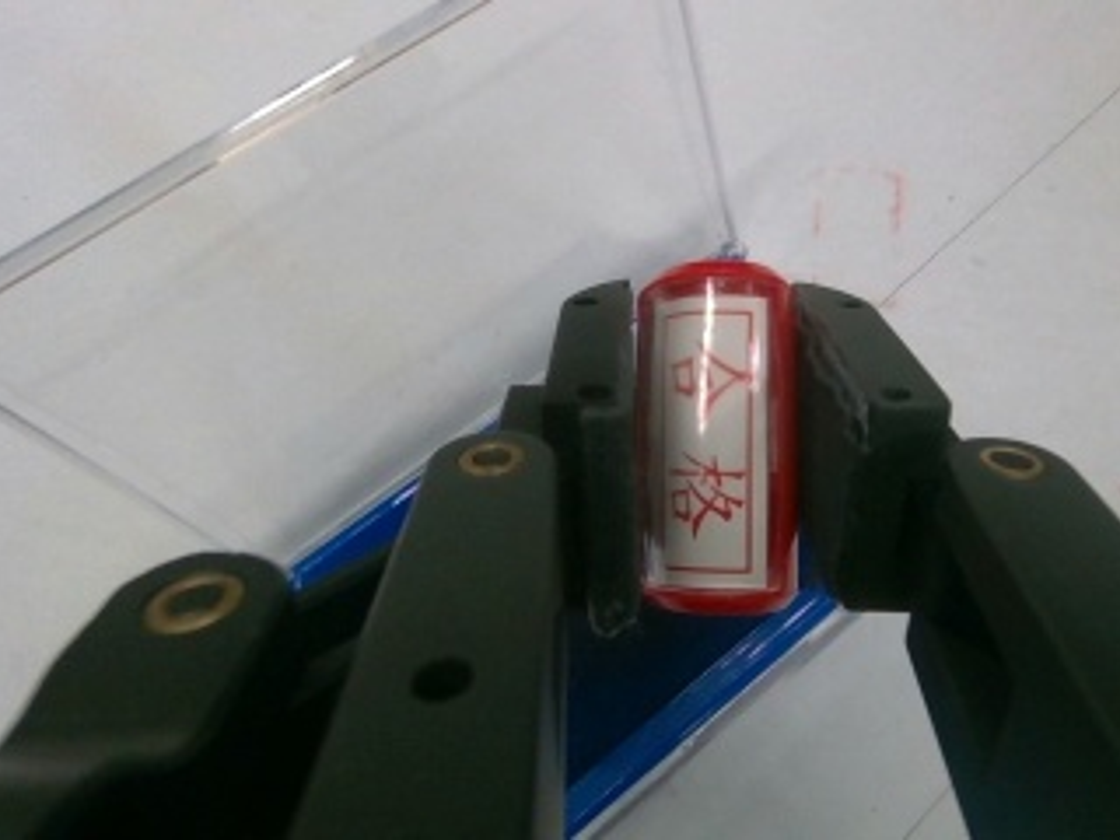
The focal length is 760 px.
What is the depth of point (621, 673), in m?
0.164
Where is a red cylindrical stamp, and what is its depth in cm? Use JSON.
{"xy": [715, 428], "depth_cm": 10.2}
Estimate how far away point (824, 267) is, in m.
0.209
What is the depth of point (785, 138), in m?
0.221
